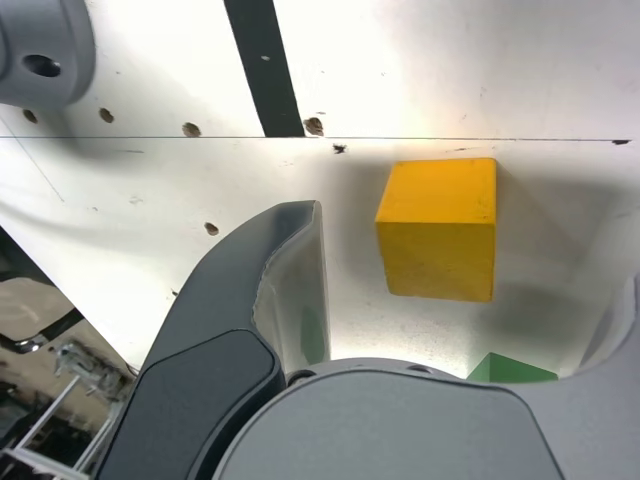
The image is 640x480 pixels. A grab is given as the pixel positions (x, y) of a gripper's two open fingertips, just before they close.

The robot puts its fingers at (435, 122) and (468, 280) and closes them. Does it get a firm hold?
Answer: Yes

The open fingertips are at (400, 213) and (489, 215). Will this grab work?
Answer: No

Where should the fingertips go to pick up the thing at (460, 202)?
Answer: [[369, 214], [527, 214]]

